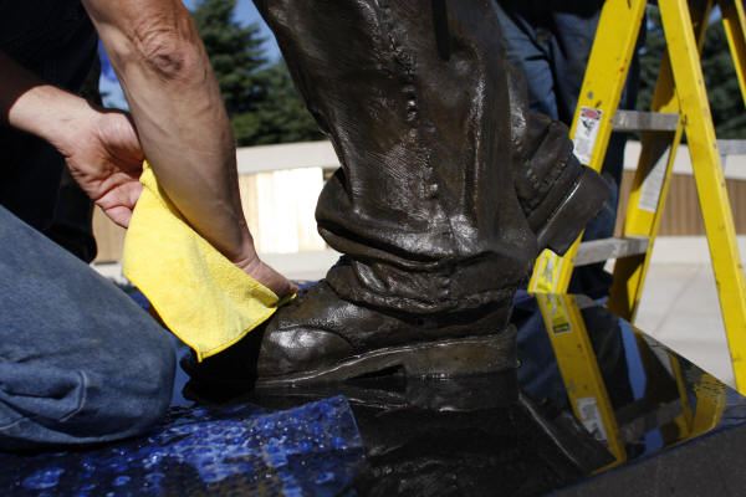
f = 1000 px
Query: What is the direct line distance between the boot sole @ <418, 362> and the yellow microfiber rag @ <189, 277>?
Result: Approximately 1.1ft.
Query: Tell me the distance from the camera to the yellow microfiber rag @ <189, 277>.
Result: Approximately 3.7ft.
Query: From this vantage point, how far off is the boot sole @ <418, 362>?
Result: Approximately 4.2ft.
